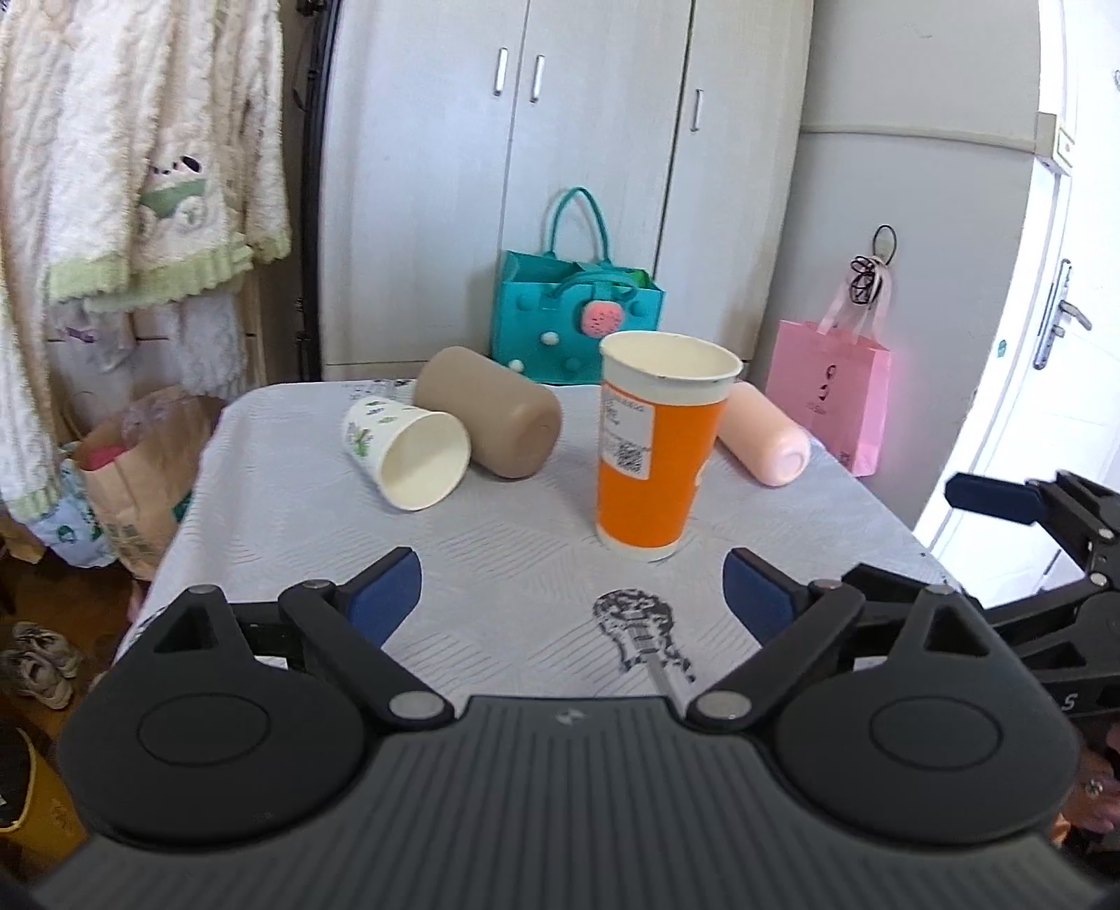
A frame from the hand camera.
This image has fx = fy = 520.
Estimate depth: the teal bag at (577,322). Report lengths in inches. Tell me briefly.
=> Somewhere near 34.1 inches.
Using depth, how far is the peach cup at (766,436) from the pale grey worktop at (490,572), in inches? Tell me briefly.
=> Close to 10.1 inches.
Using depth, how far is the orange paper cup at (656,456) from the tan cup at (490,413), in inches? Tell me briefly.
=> Around 5.1 inches, point to point.
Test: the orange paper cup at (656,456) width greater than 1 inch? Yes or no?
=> yes
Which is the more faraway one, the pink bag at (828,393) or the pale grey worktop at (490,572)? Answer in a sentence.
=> The pink bag is farther.
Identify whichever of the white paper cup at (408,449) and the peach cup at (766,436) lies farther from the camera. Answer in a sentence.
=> My answer is the peach cup.
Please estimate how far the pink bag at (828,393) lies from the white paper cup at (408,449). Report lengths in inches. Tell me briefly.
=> Approximately 34.7 inches.
